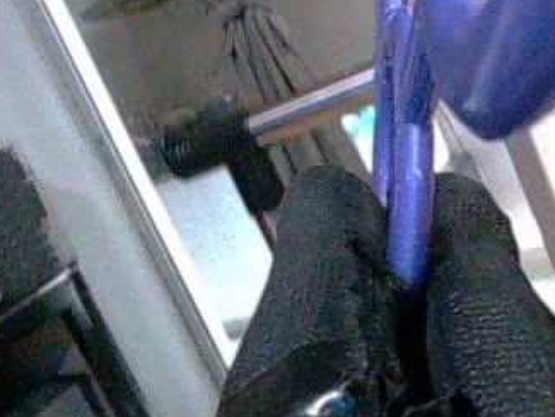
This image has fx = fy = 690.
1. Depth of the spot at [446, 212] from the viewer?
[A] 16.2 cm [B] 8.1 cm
[B]
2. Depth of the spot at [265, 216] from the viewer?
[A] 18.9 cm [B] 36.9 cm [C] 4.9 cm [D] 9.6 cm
[B]
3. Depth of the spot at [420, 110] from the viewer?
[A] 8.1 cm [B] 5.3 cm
[A]
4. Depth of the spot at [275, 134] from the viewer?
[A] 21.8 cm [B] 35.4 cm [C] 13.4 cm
[B]
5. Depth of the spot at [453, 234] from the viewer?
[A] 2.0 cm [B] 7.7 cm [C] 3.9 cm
[B]
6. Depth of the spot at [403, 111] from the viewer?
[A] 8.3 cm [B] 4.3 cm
[A]
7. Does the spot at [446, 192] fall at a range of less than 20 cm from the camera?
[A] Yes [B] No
[A]
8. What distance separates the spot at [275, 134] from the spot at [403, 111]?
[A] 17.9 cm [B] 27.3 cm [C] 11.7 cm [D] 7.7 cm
[B]
